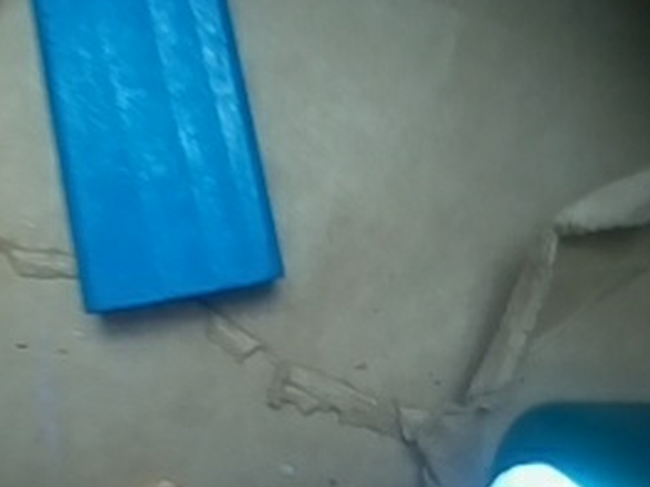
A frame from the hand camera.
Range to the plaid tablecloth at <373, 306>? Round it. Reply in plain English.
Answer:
This photo doesn't show any plaid tablecloth.
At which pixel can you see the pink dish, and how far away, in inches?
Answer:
The camera can't see the pink dish from here.
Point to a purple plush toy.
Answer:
This photo doesn't show any purple plush toy.
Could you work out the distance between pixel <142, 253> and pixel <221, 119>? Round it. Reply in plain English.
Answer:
1 in or so.
